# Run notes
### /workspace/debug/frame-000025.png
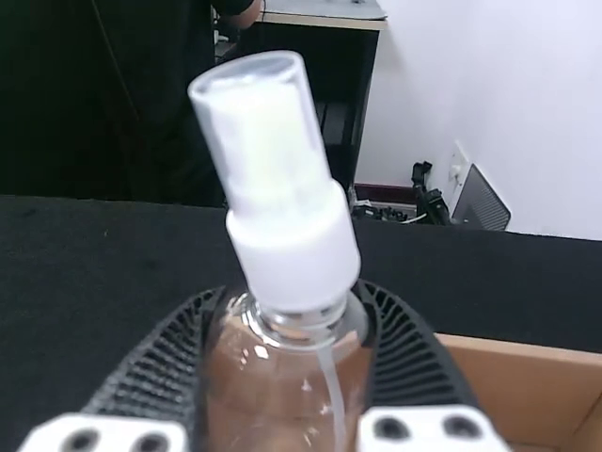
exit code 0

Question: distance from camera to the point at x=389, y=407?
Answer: ~84 mm

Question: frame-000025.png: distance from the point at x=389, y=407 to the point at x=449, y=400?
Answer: ~12 mm

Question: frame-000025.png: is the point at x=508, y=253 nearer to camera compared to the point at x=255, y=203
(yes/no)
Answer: no

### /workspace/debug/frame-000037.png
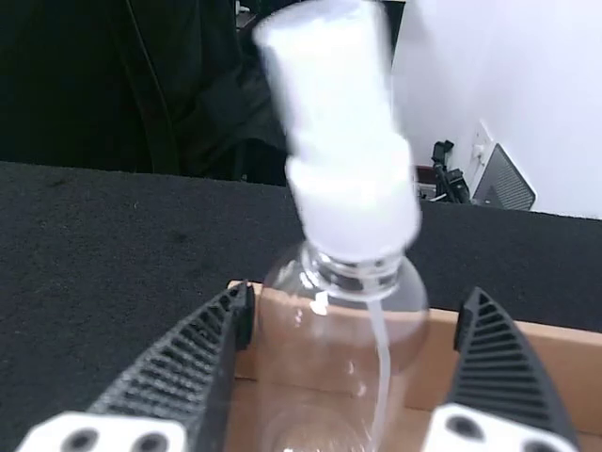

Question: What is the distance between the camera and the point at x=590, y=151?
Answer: ~805 mm

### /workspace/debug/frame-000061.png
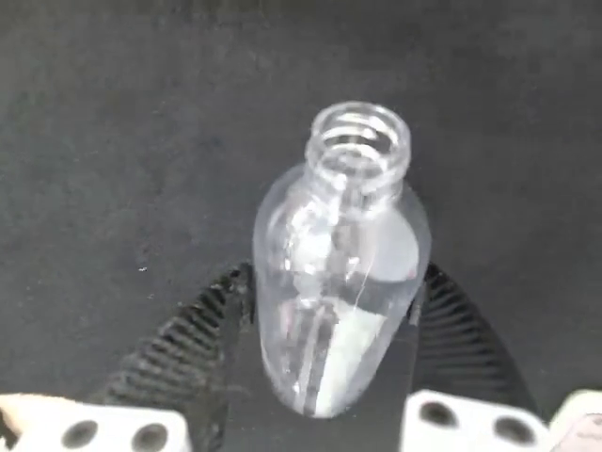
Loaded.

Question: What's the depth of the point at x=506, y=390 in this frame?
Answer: ~83 mm

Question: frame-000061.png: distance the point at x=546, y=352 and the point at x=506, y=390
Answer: ~122 mm

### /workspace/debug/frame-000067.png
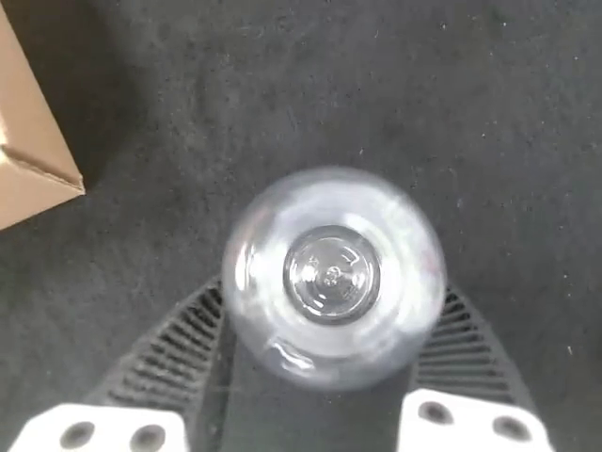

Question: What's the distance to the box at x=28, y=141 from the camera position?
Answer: ~119 mm

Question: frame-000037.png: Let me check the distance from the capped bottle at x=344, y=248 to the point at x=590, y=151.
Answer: ~897 mm

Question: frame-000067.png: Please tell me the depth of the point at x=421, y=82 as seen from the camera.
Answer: ~169 mm

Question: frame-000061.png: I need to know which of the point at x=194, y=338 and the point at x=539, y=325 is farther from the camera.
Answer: the point at x=539, y=325

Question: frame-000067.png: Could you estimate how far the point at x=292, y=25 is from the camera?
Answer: ~167 mm

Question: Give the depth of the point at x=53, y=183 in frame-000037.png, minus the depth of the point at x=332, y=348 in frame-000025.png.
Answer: 165 mm

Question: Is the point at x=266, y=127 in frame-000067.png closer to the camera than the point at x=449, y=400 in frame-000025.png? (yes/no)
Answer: no

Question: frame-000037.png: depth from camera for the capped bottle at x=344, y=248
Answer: ~105 mm

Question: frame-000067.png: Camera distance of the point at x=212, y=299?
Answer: ~111 mm

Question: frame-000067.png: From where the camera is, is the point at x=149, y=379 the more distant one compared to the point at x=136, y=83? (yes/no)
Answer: no

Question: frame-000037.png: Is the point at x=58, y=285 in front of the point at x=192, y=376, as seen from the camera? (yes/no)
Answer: no

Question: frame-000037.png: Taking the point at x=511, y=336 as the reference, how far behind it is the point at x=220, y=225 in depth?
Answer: ~135 mm

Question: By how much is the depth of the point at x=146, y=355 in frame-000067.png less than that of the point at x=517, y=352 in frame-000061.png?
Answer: 91 mm

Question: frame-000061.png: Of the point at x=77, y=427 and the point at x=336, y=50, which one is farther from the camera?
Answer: the point at x=336, y=50

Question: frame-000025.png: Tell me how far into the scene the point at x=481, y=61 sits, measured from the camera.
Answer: ~1050 mm

